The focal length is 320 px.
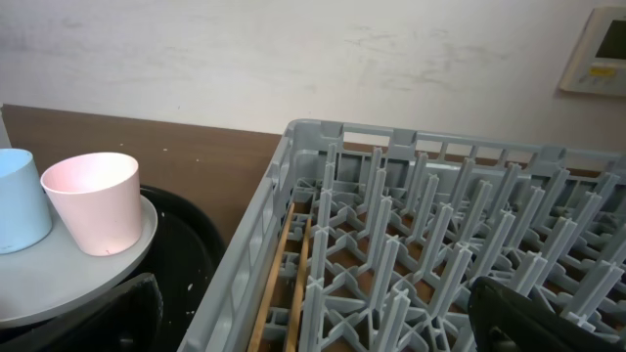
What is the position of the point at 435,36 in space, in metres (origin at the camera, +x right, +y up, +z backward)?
(0.205, 0.227, -0.517)

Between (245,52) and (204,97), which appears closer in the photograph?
(245,52)

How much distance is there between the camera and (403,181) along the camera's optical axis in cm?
44.5

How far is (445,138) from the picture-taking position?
0.412m

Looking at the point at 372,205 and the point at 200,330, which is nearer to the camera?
the point at 200,330

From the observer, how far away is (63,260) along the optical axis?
1.018 ft

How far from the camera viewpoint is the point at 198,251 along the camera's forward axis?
33.4 centimetres

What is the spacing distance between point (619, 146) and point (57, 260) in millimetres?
854

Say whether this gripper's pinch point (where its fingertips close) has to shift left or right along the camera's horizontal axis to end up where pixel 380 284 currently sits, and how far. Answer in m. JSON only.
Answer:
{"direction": "right", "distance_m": 0.058}

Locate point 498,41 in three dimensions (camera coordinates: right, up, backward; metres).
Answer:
(0.304, 0.215, -0.508)

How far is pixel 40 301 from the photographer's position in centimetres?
27.1

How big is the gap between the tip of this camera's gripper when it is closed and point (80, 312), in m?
0.056

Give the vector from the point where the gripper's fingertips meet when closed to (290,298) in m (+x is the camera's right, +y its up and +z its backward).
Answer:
(-0.018, -0.076, -0.190)

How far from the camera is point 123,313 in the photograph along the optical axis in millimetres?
77

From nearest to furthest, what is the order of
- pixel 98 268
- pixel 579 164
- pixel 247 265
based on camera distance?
1. pixel 247 265
2. pixel 98 268
3. pixel 579 164

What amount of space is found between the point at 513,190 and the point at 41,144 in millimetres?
735

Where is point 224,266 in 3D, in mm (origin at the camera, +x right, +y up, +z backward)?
(-52, -56, -193)

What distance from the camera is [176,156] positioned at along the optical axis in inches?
20.60

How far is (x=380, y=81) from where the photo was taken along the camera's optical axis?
1.844 ft

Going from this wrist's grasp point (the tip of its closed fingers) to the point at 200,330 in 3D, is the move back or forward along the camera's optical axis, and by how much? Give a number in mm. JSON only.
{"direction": "forward", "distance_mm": 60}

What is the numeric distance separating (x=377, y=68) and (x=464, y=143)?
0.218 meters

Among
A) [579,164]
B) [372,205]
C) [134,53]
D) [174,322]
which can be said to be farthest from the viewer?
[134,53]

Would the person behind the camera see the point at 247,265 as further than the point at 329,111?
No

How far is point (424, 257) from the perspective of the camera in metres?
0.309

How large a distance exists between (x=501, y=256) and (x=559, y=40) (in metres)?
0.391

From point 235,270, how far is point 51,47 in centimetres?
68.4

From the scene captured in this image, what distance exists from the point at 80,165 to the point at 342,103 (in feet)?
1.372
